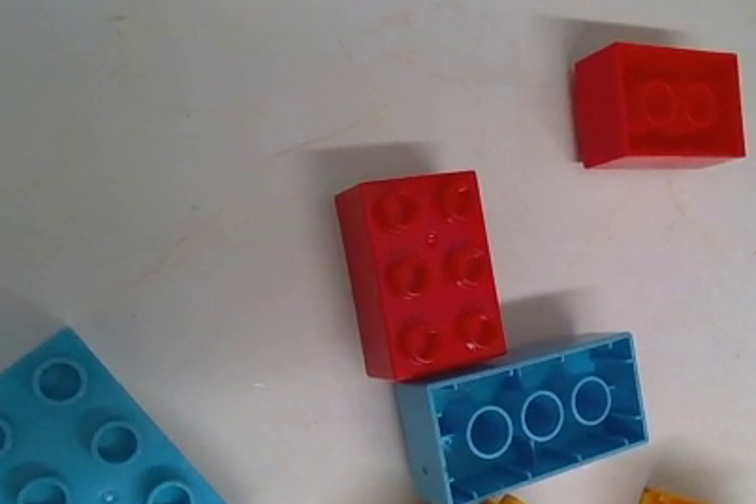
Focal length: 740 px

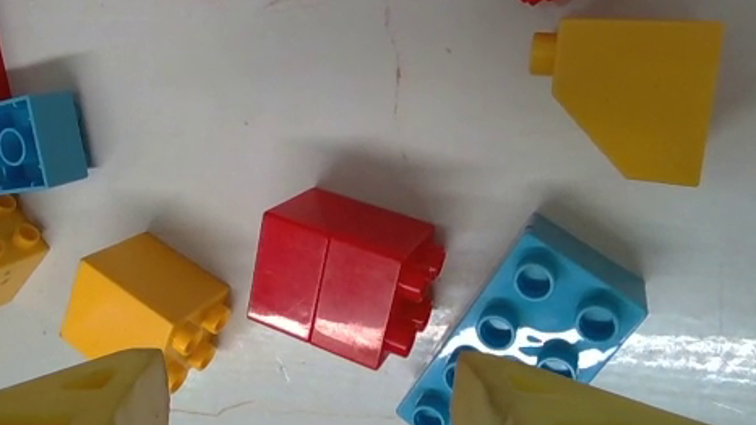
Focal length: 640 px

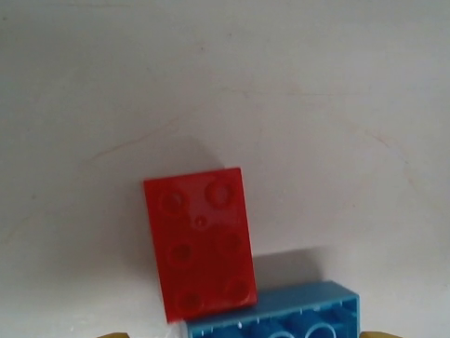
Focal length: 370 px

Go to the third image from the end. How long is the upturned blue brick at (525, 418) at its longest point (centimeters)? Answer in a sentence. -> Judging from the image, the upturned blue brick at (525, 418) is about 6.7 centimeters long.
